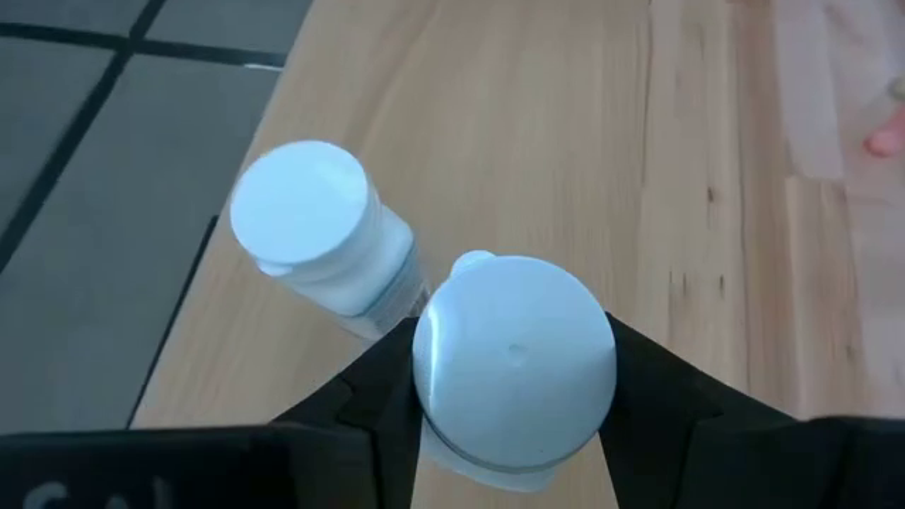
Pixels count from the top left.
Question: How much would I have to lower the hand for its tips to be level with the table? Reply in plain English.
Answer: The drop is 8.0 centimetres.

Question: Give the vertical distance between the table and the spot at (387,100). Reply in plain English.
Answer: It's 0.0 centimetres up.

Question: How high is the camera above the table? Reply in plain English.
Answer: The camera is at 18.8 centimetres.

